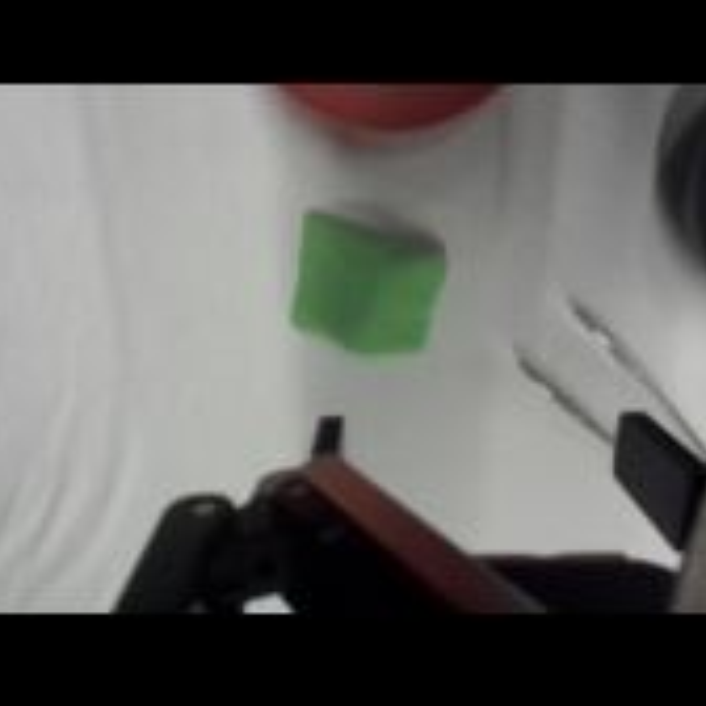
**Question:** Point (430,489) or point (502,279), farther from camera?
**Answer:** point (430,489)

**Question:** In the actual world, point (52,565) is how far from point (283,413)?
**Answer:** about 26.1 centimeters

**Question:** What distance separates point (52,565) from the camera?
**Answer:** about 46.3 centimeters

**Question:** How far back from the lens is point (287,371)?
**Answer:** about 38.8 centimeters

